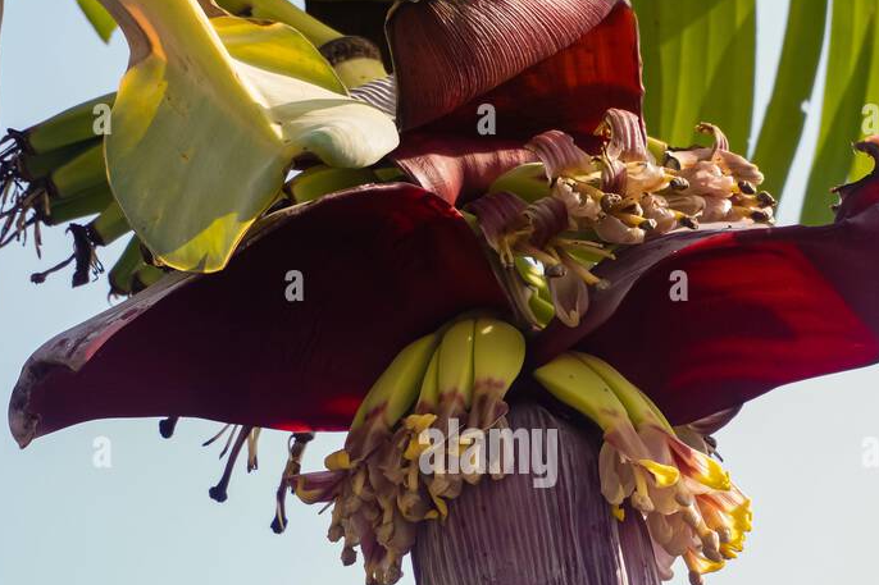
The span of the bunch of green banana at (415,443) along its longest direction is 11 centimetres.
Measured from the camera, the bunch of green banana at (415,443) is 89 centimetres away.
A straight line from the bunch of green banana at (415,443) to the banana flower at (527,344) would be 7 centimetres long.
